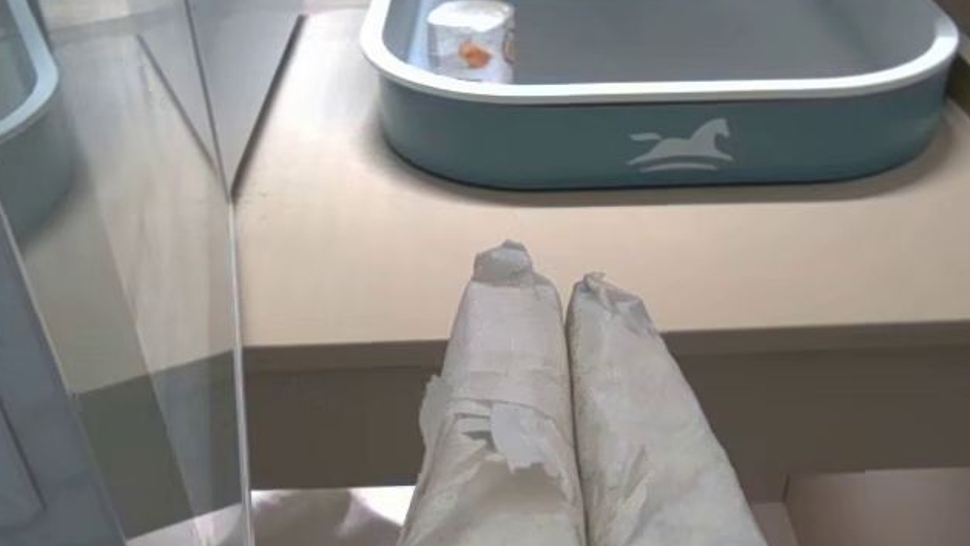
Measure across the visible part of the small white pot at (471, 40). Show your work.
Physical span ≈ 5.1 cm
Opposite edges: (424, 40), (512, 40)
Apparent span = 512 − 424 = 88 px
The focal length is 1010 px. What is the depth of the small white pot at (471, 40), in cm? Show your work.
Distance = focal length × physical span / apparent span = 1010 × 5.1 / 88 = 58.5 cm
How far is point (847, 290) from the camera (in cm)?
47.9
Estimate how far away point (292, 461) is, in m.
0.509
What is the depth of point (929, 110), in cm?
55.3
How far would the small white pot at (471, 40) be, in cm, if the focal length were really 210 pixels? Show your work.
Distance = focal length × physical span / apparent span = 210 × 5.1 / 88 = 12.2 cm
